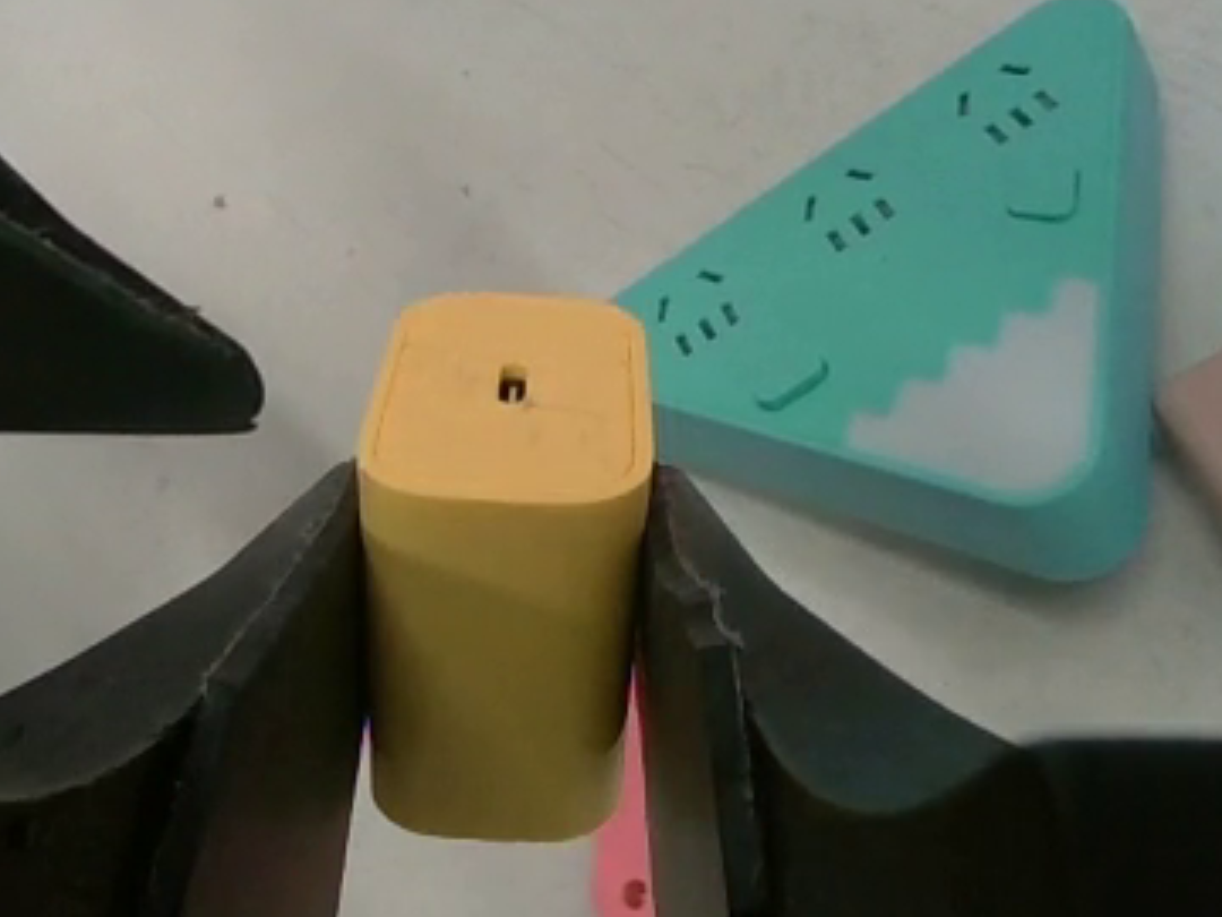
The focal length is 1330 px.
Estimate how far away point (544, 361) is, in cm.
13.8
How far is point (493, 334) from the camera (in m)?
0.142
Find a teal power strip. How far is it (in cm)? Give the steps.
Position in the image: (908, 348)
Opposite edges: (657, 269), (1156, 290)
Span in pixels = sqrt((1156 - 657)^2 + (290 - 269)^2) = 499 px
Actual span ≈ 11.2 cm
Depth = focal length * actual span / span in pixels = 1330 * 11.2 / 499 = 29.9 cm
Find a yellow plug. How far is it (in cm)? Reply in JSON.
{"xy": [507, 443], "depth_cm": 12.5}
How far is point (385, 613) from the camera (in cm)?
12.5
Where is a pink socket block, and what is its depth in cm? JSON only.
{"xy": [619, 891], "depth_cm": 27.7}
